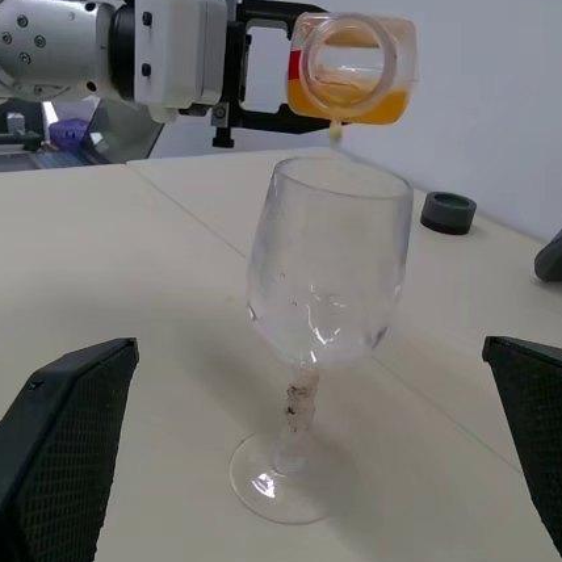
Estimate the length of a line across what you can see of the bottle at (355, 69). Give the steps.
True size ≈ 5.4 cm
Edges: (289, 69), (415, 69)
Apparent size = 415 − 289 = 126 px
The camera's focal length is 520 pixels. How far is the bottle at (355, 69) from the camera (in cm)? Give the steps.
Distance from the camera = focal length × true size / apparent size = 520 × 5.4 / 126 = 22.3 cm
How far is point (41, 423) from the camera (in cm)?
6.6
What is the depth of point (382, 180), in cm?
19.0
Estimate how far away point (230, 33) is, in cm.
25.2
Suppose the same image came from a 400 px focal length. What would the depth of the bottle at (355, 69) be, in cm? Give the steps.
Distance from the camera = focal length × true size / apparent size = 400 × 5.4 / 126 = 17.1 cm
